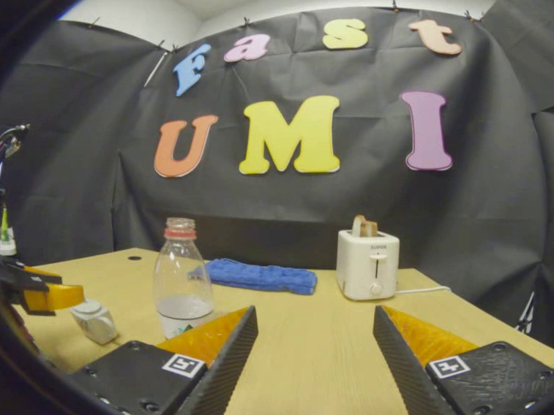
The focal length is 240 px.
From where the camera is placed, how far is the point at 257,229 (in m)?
0.773

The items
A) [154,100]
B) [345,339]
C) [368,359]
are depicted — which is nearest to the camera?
[368,359]

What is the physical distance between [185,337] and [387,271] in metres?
0.467

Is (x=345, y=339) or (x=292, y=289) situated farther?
(x=292, y=289)

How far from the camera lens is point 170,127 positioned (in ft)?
3.300

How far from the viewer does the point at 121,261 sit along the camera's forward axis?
0.724m

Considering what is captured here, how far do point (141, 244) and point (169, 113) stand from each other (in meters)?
0.738

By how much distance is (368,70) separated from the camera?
0.692m

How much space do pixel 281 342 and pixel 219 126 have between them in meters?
0.874

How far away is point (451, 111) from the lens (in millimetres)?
547

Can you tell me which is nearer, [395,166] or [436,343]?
[436,343]

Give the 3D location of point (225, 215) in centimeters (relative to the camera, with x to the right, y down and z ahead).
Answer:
(-18.2, 3.0, 81.8)

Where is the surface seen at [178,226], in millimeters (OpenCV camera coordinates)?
(-94, 20, 210)

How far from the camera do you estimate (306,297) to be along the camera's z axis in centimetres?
53.1

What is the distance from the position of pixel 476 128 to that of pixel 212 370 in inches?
34.21

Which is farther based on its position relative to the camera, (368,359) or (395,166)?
(395,166)

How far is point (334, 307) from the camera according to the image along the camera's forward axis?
46.0cm

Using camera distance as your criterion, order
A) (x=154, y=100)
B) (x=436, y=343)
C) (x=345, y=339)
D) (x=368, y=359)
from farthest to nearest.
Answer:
(x=154, y=100) → (x=345, y=339) → (x=368, y=359) → (x=436, y=343)

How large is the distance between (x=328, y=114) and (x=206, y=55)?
946mm

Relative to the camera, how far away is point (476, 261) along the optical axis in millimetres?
512

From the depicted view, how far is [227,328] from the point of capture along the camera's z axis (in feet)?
0.387

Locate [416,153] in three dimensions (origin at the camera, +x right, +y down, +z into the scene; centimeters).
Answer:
(41.0, -18.6, 59.3)

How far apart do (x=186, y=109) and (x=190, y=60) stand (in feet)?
1.660
